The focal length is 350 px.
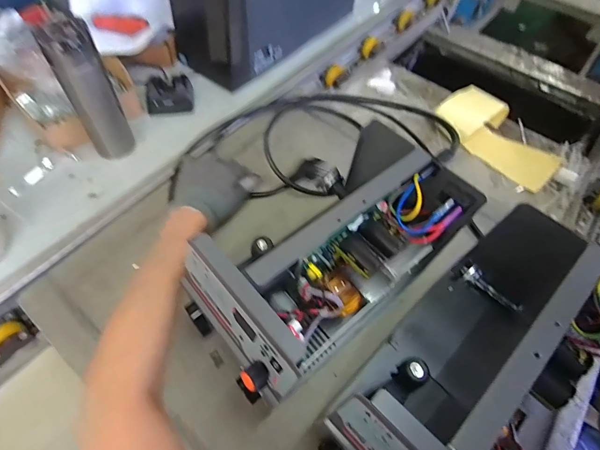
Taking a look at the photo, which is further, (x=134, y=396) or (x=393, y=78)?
(x=393, y=78)

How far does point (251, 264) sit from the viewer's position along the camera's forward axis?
384mm

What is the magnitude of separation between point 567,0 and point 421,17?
736mm

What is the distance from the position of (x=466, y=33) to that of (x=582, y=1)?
0.612 metres

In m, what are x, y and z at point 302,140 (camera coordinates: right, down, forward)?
(0.003, -0.153, 0.632)

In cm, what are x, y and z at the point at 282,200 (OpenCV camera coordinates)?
(-2.9, -3.8, 54.0)

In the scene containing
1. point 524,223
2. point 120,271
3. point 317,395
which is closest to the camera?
point 524,223

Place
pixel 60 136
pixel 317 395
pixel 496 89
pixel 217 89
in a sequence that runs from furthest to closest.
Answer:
pixel 496 89
pixel 217 89
pixel 60 136
pixel 317 395

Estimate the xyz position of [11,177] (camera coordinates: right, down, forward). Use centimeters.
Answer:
(-47.7, -7.8, 54.0)

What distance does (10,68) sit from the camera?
598 millimetres

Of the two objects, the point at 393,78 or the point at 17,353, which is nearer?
the point at 17,353

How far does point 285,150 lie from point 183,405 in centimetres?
42.2

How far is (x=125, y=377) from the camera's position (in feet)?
0.905

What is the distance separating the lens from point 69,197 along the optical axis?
1.729ft

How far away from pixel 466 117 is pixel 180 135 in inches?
22.82

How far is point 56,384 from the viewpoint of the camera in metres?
0.446

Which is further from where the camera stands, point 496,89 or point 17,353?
point 496,89

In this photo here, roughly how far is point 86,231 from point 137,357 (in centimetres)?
28.9

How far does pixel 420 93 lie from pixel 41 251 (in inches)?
33.34

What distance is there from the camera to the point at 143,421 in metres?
0.257

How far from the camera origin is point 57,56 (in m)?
0.420

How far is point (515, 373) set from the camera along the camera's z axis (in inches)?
10.72

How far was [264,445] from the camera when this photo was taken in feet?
1.247
